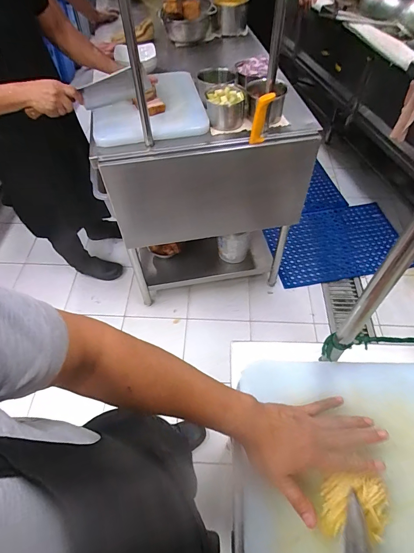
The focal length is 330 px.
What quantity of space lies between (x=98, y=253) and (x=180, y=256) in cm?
64.2

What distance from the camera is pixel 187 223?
1215 mm

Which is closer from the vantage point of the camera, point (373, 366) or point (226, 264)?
point (373, 366)

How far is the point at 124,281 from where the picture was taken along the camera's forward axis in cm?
185.3

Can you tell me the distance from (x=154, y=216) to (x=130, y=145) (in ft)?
0.842

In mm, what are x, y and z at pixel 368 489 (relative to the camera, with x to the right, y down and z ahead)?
(204, 269, 423)

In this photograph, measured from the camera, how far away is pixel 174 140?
1.038 meters

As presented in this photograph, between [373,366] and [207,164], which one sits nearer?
[373,366]

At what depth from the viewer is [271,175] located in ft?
3.596

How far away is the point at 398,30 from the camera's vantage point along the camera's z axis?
172.3cm

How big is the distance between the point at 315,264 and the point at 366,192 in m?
0.721

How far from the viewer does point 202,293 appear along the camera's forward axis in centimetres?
177.2

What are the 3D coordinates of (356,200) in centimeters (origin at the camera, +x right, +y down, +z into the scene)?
(100.4, -50.8, 223.9)

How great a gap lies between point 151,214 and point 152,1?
1.691 m

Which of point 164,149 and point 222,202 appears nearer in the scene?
point 164,149

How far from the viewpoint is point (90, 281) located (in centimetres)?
184.9

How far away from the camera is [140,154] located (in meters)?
0.996

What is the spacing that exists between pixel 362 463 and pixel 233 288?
4.509 ft

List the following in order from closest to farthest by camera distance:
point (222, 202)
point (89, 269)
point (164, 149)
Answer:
1. point (164, 149)
2. point (222, 202)
3. point (89, 269)

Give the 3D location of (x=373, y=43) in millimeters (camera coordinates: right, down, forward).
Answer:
(839, -1174, 1685)

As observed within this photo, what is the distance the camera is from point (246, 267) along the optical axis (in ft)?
5.603

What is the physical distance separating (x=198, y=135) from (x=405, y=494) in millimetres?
990

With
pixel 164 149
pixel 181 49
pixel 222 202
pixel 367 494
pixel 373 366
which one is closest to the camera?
pixel 367 494
